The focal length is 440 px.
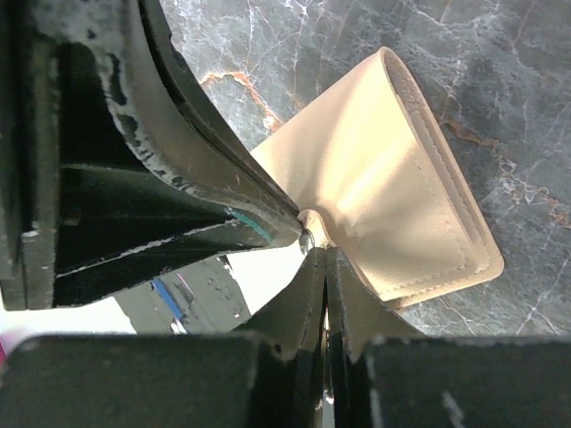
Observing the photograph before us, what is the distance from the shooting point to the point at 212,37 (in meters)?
0.20

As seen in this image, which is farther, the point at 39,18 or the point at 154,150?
the point at 154,150

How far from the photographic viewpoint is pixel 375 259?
0.466ft

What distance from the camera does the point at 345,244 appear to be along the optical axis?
148 millimetres

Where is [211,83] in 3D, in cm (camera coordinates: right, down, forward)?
(-3.4, -6.1, 20.8)

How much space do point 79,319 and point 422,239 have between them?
0.33 m

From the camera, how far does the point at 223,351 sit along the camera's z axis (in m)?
0.03

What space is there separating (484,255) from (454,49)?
0.06 metres

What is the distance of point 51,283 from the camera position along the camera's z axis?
10.6cm

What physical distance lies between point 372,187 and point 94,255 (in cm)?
8.0

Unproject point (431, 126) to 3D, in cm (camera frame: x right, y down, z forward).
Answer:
(4.6, -2.7, 13.2)

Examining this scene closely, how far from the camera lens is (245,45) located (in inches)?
7.37

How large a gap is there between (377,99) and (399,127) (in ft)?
0.04

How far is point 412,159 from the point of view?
0.13m

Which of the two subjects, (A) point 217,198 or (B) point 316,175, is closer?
(A) point 217,198

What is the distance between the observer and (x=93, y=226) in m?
0.11

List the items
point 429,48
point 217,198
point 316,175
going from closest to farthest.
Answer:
1. point 217,198
2. point 429,48
3. point 316,175

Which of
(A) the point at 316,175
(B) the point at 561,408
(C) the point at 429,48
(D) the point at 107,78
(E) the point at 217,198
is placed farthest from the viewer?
(A) the point at 316,175

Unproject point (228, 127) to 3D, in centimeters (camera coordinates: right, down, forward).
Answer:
(-1.5, -2.3, 12.1)

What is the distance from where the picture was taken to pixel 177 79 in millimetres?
97

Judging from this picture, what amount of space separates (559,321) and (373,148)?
7.6 cm

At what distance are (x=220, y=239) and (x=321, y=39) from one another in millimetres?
82

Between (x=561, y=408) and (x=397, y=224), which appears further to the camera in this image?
(x=397, y=224)
